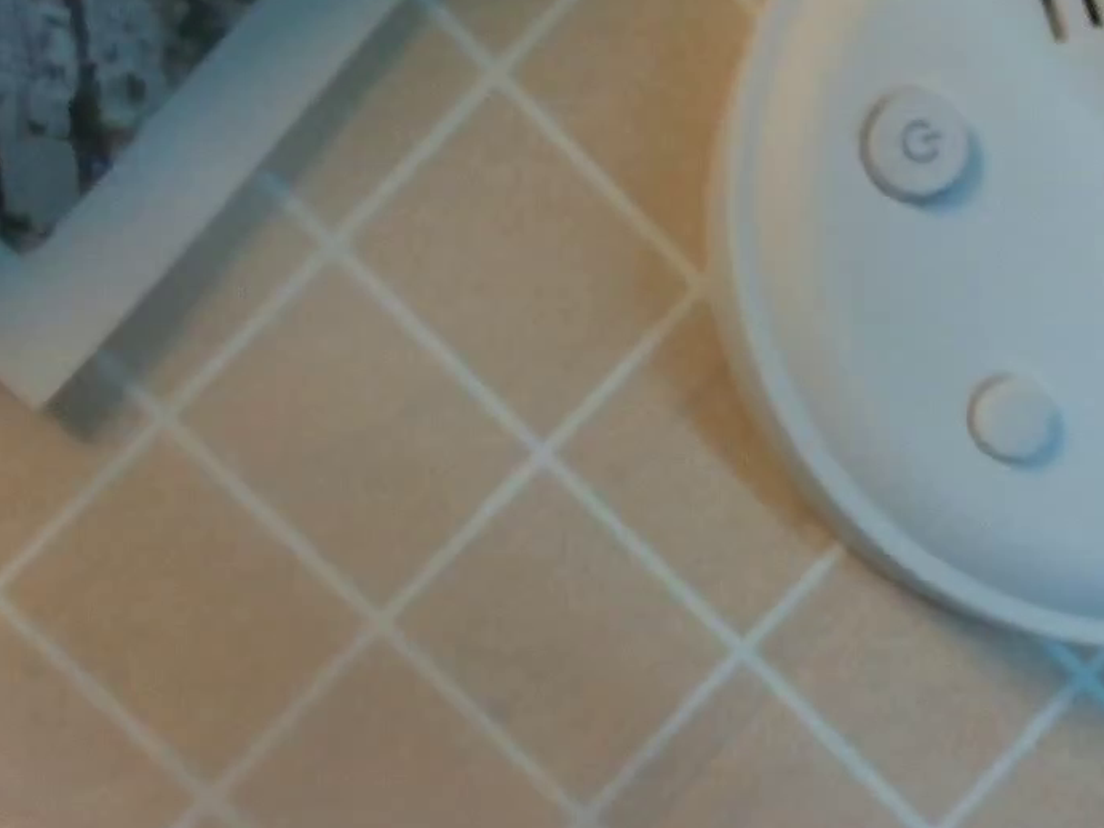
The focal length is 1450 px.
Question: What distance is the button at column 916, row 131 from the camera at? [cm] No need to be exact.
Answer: 22 centimetres.

